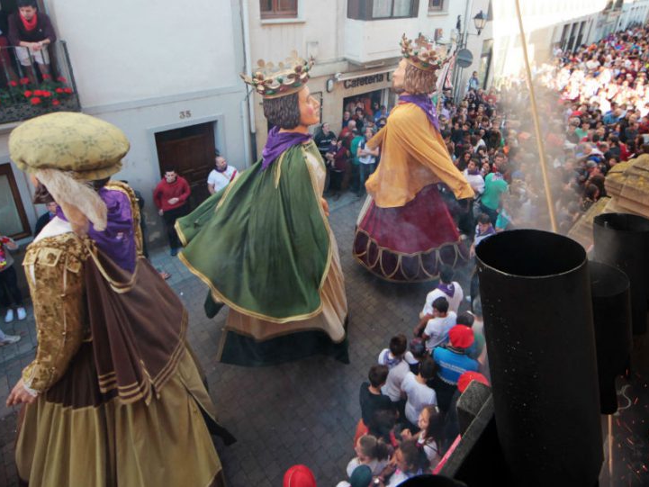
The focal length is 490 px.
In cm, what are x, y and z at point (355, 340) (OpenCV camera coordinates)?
(37, 114, 572)

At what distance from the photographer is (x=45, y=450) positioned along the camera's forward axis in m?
3.32

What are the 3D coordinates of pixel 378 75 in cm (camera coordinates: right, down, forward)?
(129, -398, 1152)

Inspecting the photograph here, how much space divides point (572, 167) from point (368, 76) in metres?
5.97

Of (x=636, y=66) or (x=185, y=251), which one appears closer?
(x=185, y=251)

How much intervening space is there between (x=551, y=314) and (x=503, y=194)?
6.01 m

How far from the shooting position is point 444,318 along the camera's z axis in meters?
4.37

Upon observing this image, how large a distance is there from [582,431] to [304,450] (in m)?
3.59

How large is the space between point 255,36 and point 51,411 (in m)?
7.01

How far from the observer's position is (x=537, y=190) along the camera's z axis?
20.0ft

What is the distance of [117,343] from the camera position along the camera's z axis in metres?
3.02

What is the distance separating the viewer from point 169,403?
3454mm

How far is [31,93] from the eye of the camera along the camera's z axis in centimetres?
621

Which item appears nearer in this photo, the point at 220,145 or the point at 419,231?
the point at 419,231

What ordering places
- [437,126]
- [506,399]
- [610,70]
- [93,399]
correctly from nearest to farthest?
[506,399]
[93,399]
[437,126]
[610,70]

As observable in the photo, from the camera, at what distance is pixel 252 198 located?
15.5ft

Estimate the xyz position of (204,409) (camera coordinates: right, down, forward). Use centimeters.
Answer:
(-91, 127, 381)

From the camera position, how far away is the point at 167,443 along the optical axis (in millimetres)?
3474

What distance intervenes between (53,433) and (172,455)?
30.2 inches

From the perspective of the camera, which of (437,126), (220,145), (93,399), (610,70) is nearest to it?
(93,399)

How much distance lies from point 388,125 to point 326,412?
3.17m

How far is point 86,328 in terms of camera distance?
305 centimetres

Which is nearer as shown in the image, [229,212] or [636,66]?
[229,212]
